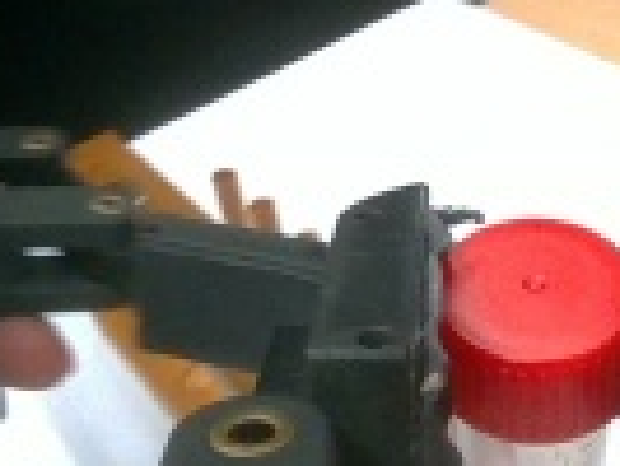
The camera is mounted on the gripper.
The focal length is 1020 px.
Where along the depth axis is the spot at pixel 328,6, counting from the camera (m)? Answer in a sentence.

From the viewpoint of this photo, the spot at pixel 328,6 is 1.397 m away.

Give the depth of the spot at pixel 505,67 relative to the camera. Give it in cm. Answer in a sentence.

The range from the camera to the spot at pixel 505,67 is 54.6 cm.

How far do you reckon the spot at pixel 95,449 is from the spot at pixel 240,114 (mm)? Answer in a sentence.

The spot at pixel 95,449 and the spot at pixel 240,114 are 233 mm apart.

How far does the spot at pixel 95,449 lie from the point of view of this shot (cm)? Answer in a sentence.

The distance between the lens and the spot at pixel 95,449 is 38.9 cm.

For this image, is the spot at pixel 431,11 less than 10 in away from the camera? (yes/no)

no

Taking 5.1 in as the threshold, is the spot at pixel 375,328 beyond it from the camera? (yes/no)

no

